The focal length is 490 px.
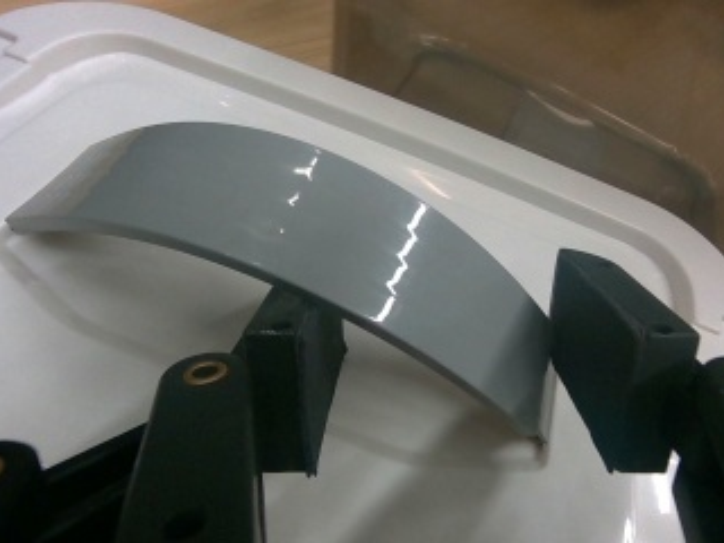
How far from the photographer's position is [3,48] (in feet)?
0.52

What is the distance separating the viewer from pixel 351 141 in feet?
0.58

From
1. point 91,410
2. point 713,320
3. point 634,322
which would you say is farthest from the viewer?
point 713,320

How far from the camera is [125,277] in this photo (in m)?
0.11

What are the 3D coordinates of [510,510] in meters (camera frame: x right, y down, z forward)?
(0.028, 0.045, 0.091)

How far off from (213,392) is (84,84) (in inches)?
5.55

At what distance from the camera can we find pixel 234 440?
56mm

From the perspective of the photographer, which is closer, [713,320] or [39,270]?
[39,270]

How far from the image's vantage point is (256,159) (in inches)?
3.33

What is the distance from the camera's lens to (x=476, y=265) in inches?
3.42

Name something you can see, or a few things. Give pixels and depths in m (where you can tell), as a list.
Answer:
- grey arched handle (297, 213)
- lid (93, 329): 0.105 m

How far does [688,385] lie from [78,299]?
0.12 metres

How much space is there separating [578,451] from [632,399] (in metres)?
0.03

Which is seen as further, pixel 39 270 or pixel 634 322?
pixel 39 270

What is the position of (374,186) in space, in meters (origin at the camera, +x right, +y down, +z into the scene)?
(0.002, -0.015, 0.084)

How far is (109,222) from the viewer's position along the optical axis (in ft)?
0.27

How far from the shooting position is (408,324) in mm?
76

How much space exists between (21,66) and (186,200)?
114 mm
